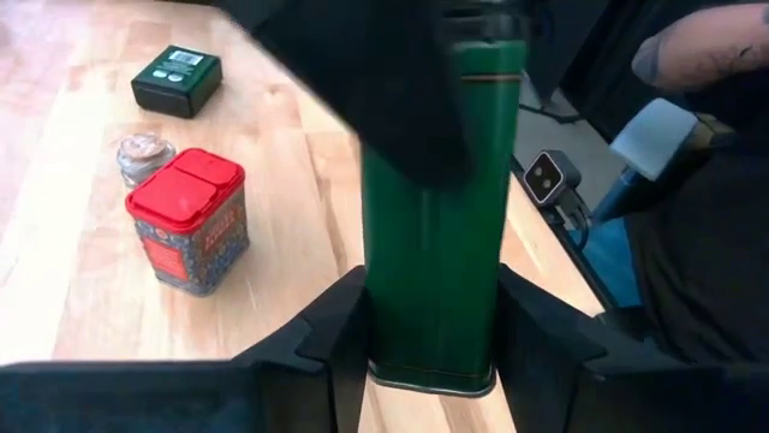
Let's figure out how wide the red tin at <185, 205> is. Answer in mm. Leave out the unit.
78
